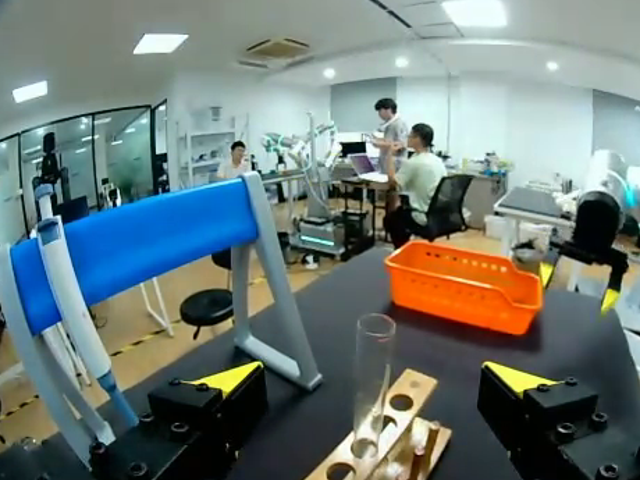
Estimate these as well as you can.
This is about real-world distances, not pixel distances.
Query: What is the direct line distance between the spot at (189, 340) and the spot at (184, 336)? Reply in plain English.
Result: Approximately 0.08 meters.
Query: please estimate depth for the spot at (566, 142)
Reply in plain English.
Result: Roughly 3.43 meters.
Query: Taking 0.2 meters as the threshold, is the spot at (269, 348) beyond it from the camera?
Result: yes
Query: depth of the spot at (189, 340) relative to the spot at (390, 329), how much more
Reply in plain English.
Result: The gap is 1.56 meters.
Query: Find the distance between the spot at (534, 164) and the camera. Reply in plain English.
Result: Maybe 3.89 meters.
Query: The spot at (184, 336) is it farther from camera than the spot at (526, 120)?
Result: no
